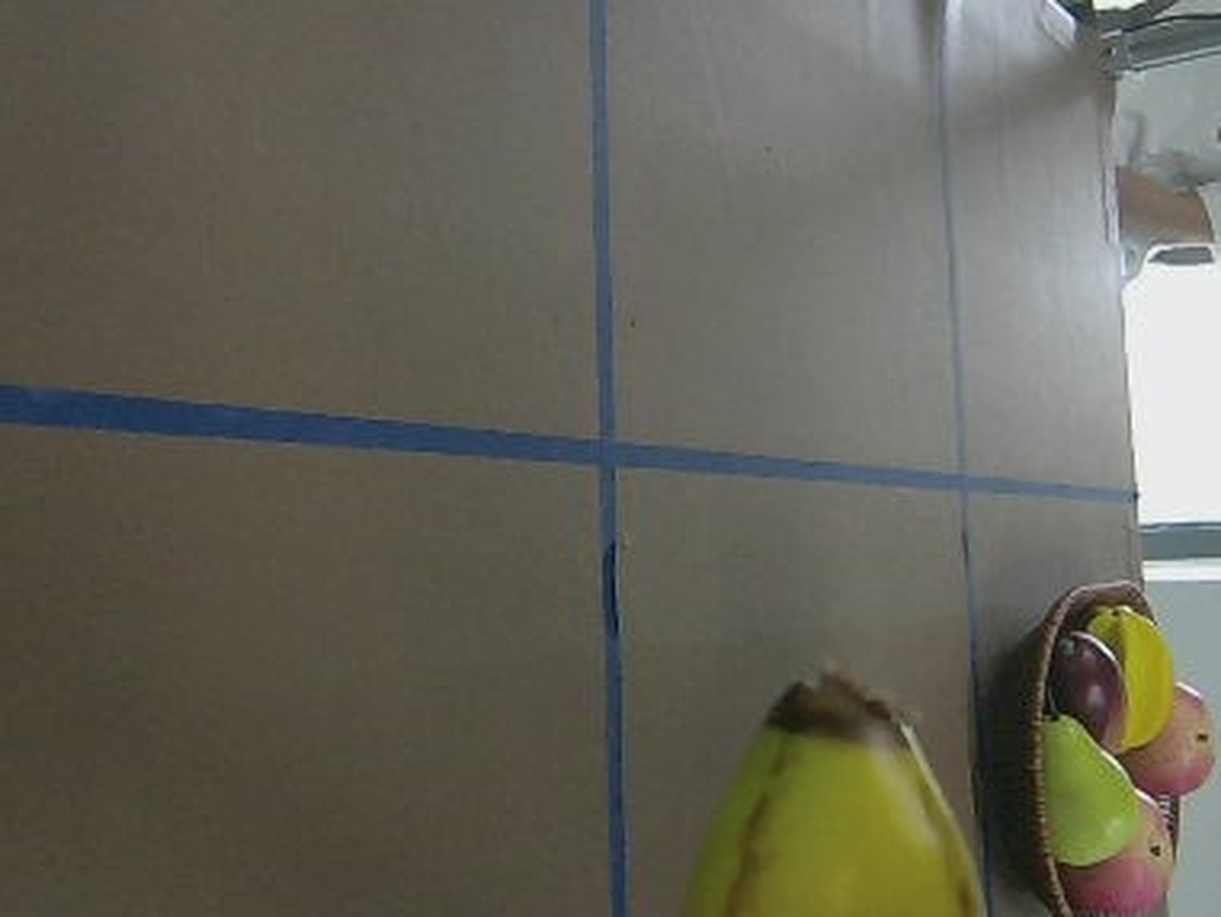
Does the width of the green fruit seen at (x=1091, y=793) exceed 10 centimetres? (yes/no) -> No
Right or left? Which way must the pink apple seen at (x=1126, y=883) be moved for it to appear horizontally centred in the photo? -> Left
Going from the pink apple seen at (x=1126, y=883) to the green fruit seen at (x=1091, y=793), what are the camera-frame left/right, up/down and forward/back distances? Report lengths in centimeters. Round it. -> Left: 4 centimetres, up: 7 centimetres and back: 4 centimetres
